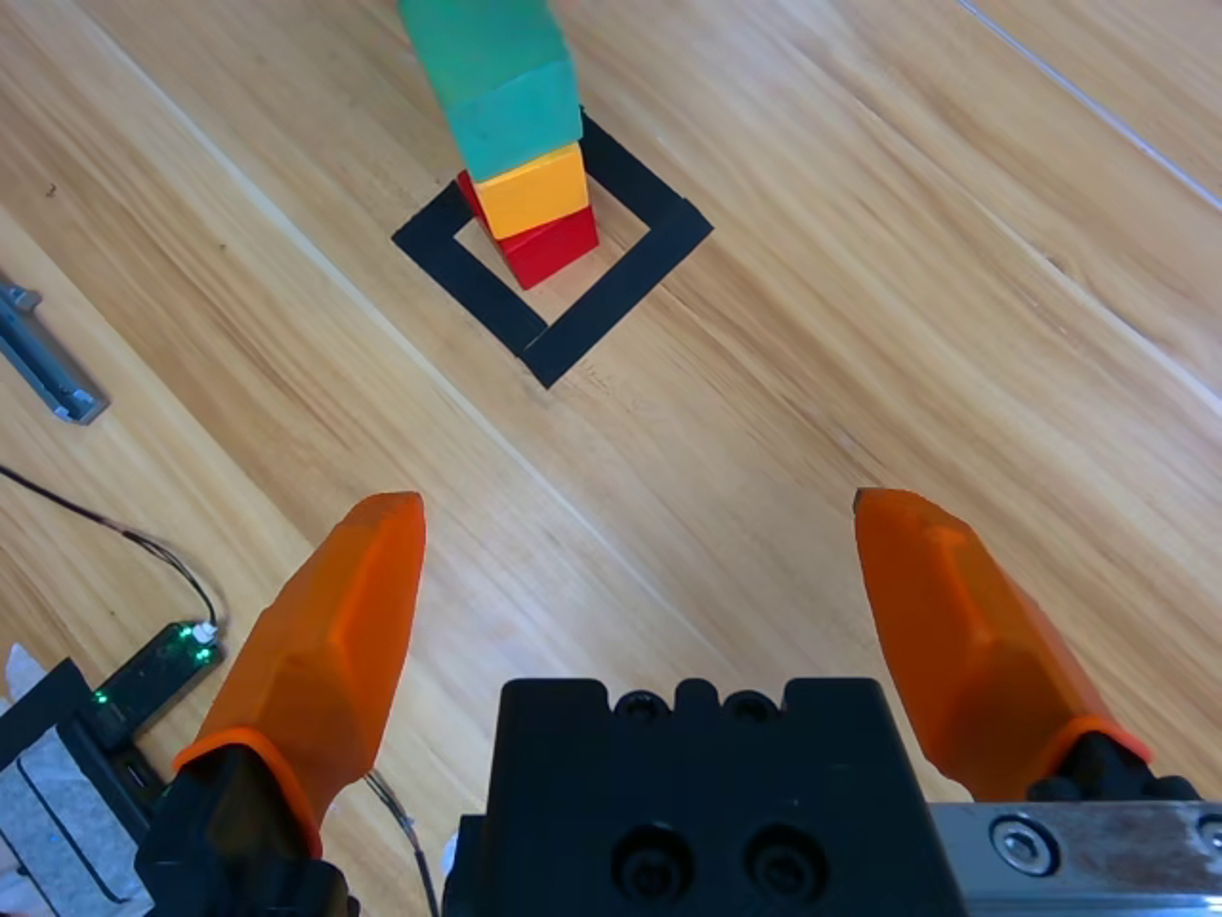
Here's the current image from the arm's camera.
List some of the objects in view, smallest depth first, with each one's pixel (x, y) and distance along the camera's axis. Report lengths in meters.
- gray metal part: [1119, 858], 0.069 m
- teal block: [503, 75], 0.211 m
- yellow block: [539, 191], 0.265 m
- red block: [535, 255], 0.304 m
- black electronic device: [172, 661], 0.307 m
- gray metal part: [71, 396], 0.324 m

